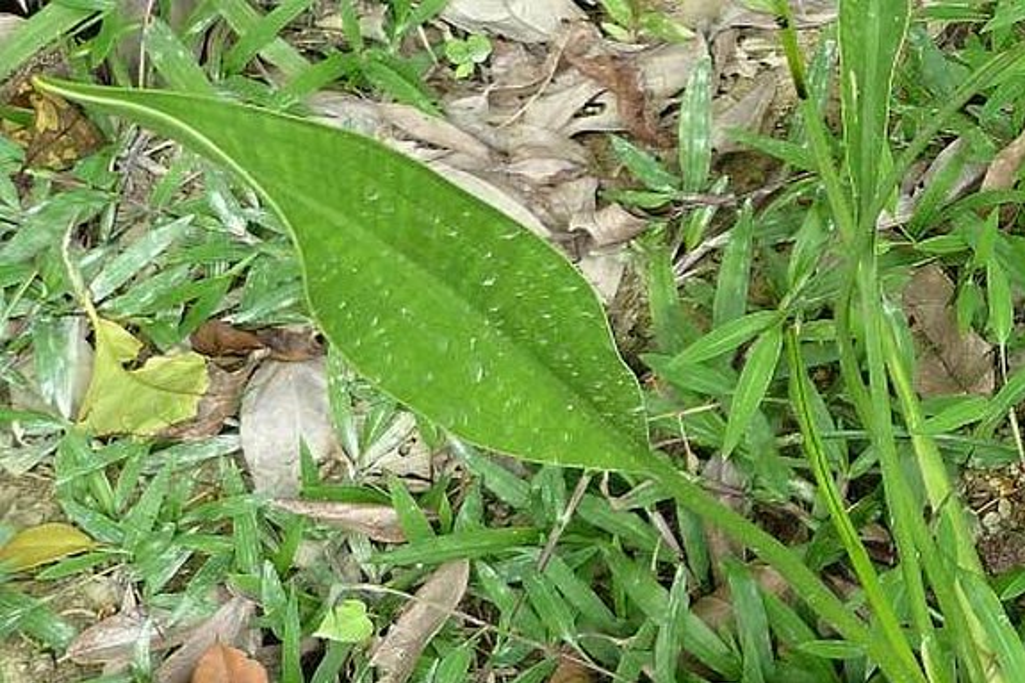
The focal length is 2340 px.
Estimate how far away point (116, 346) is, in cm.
91.1
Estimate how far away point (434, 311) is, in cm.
60.2
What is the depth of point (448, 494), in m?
0.906
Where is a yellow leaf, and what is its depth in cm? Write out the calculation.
Position in the image: (138, 386)
Edges: (90, 380), (202, 394)
Apparent size = sqrt((202 - 90)^2 + (394 - 380)^2) = 113 px
Real size ≈ 4.4 cm
Distance = focal length * real size / apparent size = 2340 * 4.4 / 113 = 91.1 cm
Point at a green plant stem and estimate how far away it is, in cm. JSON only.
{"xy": [845, 625], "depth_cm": 74.3}
